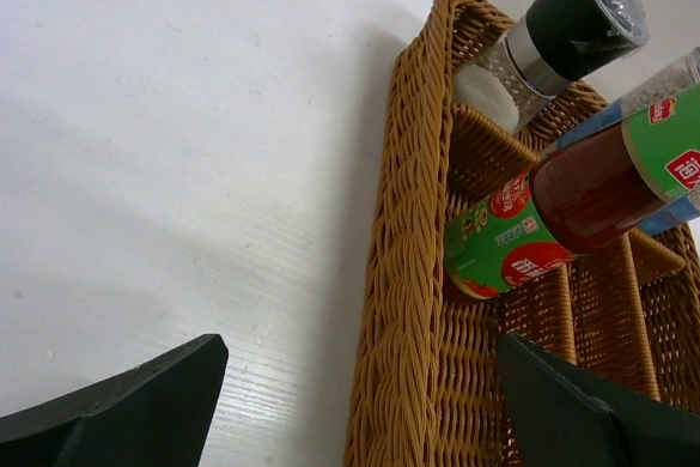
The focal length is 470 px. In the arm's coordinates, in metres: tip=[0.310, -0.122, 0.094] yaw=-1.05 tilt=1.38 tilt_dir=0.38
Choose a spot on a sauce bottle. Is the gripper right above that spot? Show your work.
Sauce bottle: at (574, 196)
Going straight down, the gripper lands at: (258, 395)
Error right in the picture ≈ 0.094 m
Error up in the picture ≈ 0.079 m
Picture right, in the arm's axes = (cos(yaw), sin(yaw)) = (cos(-1.05), sin(-1.05)) = (0.498, -0.867)
Picture up, in the arm's axes = (-sin(yaw), cos(yaw)) = (0.867, 0.498)
Move = error right · picture right + error up · picture up = 0.094 · (0.498, -0.867) + 0.079 · (0.867, 0.498) = (0.115, -0.042) m
Goal = tip + move = (0.310, -0.122) + (0.115, -0.042) = (0.425, -0.164) m
Distance to move = √(0.115² + (-0.042)²) = 0.122 m
Lined up (within 0.02 m)? 0.122 ≥ 0.02, so no
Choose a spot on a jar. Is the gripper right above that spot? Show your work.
Jar: at (558, 41)
Going straight down, the gripper lands at: (258, 395)
Error right in the picture ≈ 0.099 m
Error up in the picture ≈ 0.181 m
Picture right, in the arm's axes = (cos(yaw), sin(yaw)) = (cos(-1.05), sin(-1.05)) = (0.498, -0.867)
Picture up, in the arm's axes = (-sin(yaw), cos(yaw)) = (0.867, 0.498)
Move = error right · picture right + error up · picture up = 0.099 · (0.498, -0.867) + 0.181 · (0.867, 0.498) = (0.206, 0.004) m
Goal = tip + move = (0.310, -0.122) + (0.206, 0.004) = (0.516, -0.118) m
Distance to move = √(0.206² + 0.004²) = 0.206 m
Lined up (within 0.02 m)? 0.206 ≥ 0.02, so no
